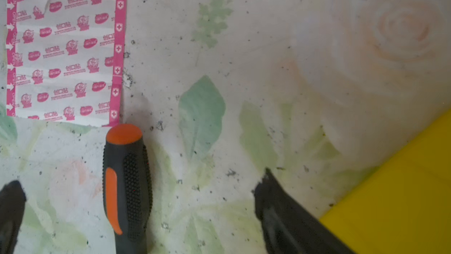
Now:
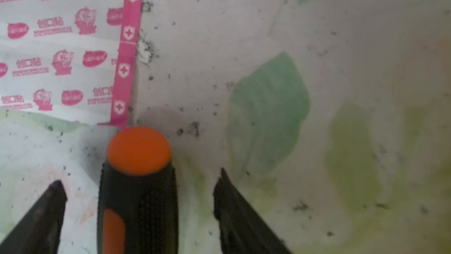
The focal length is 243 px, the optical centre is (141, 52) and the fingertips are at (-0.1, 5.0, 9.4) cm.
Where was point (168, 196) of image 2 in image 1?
[140, 158]
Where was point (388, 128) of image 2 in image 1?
[272, 116]
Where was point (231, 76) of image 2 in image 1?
[178, 91]
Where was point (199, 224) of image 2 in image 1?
[169, 191]
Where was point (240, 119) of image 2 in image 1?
[186, 117]
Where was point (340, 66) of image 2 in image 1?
[238, 81]
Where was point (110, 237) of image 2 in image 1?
[109, 188]
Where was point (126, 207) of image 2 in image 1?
[117, 165]
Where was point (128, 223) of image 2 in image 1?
[118, 175]
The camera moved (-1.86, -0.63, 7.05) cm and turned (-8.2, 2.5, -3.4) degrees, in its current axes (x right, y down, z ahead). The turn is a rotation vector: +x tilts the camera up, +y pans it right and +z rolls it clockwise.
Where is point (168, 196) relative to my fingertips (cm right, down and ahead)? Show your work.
In image 1: (140, 158)
Lens distortion: small
Corrected for the turn = (140, 158) rotated by (8.2, -2.5, 3.4) degrees = (125, 118)
Parallax in y = 118 − 196 = -78 px
Pixels from centre = 118 − 52 = 66 px
Depth = (focal length × move down − pixels from centre × move ahead) ÷ parallax = (243 × (-0.63) − 66 × 7.05) ÷ (-78) = (-153.09 − 465.3) ÷ (-78) = -618.39 ÷ (-78) = 7.9 cm
Right of the camera ≈ 0.9 cm
Down from the camera ≈ 4.4 cm
Offset = (right, down, depth) − fingertips = (0.9, 4.4, 7.9) − (-0.1, 5.0, 9.4) = (1.0, -0.6, -1.5) cm
If I closed now, would that point be between the fingertips? maybe
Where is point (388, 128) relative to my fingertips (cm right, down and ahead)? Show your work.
In image 1: (272, 116)
Lens distortion: small
Corrected for the turn = (272, 116) rotated by (8.2, -2.5, 3.4) degrees = (252, 86)
Parallax in x = 252 − 388 = -136 px
Pixels from centre = 252 − 141 = 111 px
Depth = (focal length × move right − pixels from centre × move ahead) ÷ parallax = (243 × (-1.86) − 111 × 7.05) ÷ (-136) = (-451.98 − 782.55) ÷ (-136) = -1234.53 ÷ (-136) = 9.1 cm
Right of the camera ≈ 9.3 cm
Down from the camera ≈ 2.6 cm
Offset = (right, down, depth) − fingertips = (9.3, 2.6, 9.1) − (-0.1, 5.0, 9.4) = (9.4, -2.4, -0.3) cm
If I closed now, would that point be between the fingertips? no
